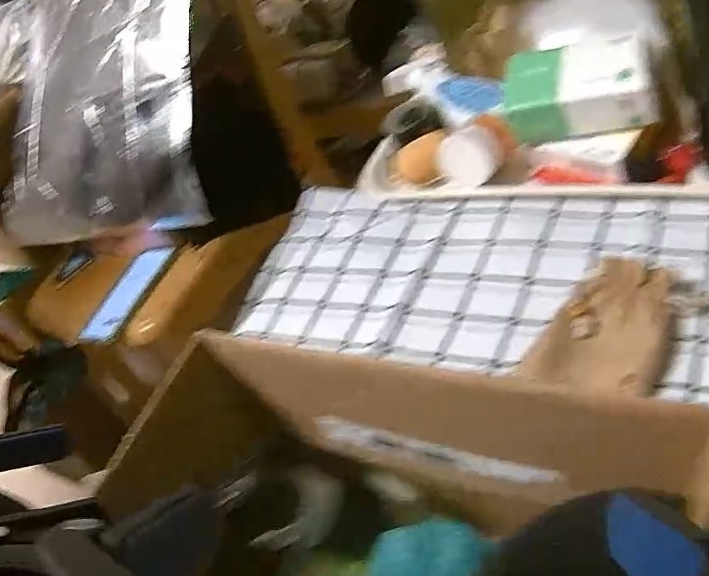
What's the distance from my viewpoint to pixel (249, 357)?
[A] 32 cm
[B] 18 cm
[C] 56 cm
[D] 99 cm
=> [A] 32 cm
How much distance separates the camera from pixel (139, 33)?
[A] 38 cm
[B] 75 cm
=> [B] 75 cm
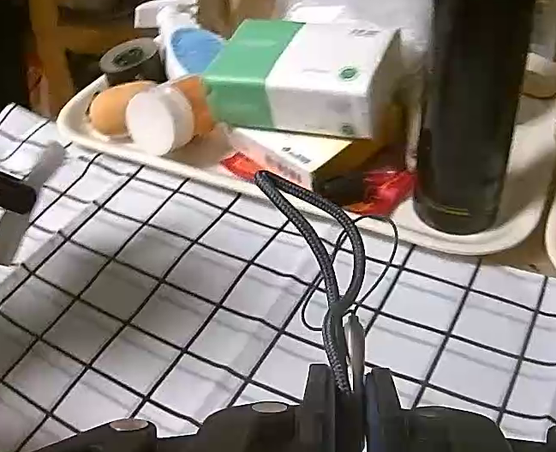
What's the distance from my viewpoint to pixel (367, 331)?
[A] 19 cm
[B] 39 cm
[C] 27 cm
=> [B] 39 cm
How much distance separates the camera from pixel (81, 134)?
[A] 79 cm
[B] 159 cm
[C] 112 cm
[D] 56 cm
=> [D] 56 cm
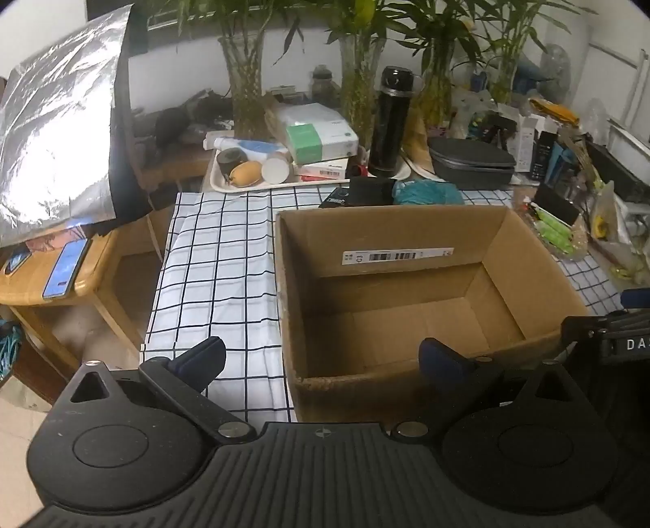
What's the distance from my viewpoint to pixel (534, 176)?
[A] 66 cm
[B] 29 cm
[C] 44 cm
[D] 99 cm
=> [A] 66 cm
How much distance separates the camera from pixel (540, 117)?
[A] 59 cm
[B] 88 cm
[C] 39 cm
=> [A] 59 cm
